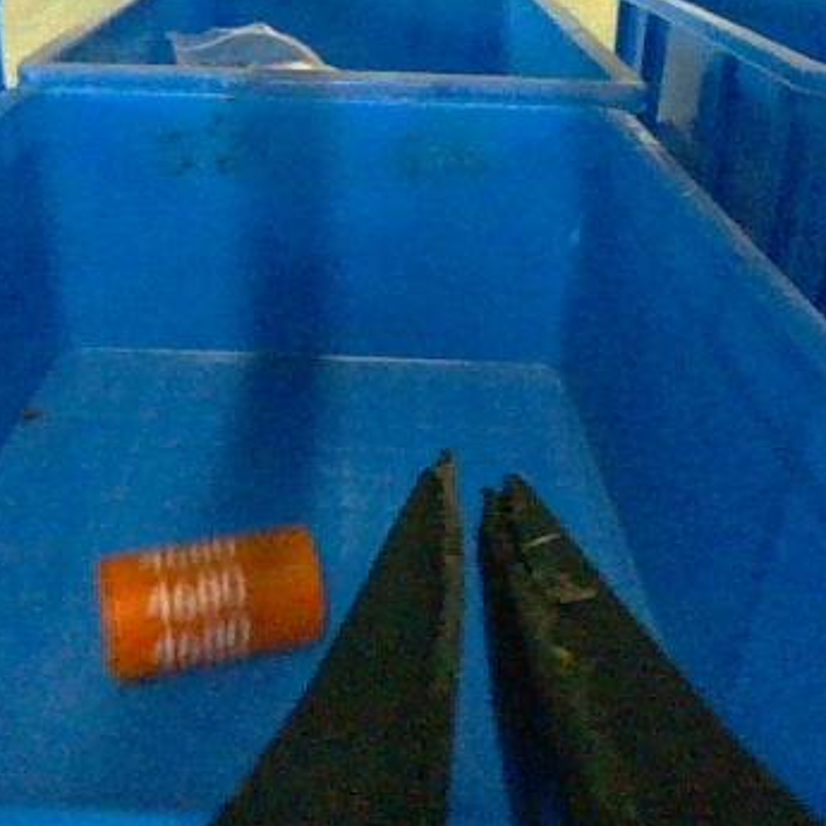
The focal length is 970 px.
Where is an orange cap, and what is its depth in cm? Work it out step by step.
Pixel: (209, 602)
Edges: (101, 622), (320, 583)
Size in the image = √((320 - 101)² + (622 - 583)²) = 222 px
Physical size ≈ 7.9 cm
Depth = focal length · physical size / size in the image = 970 · 7.9 / 222 = 34.5 cm
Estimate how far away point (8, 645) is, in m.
0.36
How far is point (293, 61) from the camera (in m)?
0.73
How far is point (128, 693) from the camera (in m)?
0.35
